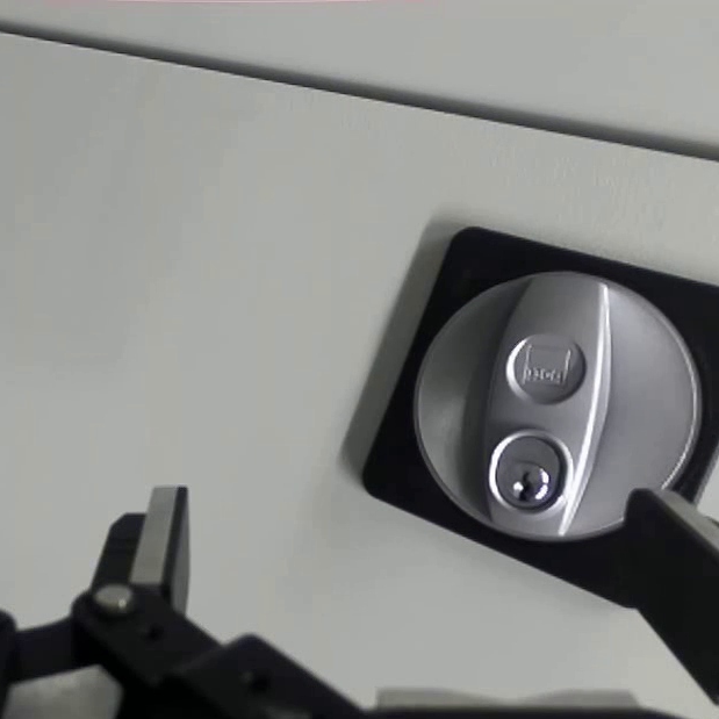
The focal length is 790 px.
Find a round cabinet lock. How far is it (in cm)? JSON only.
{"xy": [559, 387], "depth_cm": 21.7}
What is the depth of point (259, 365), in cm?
27.4
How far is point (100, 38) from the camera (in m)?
0.330
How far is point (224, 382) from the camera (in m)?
0.280
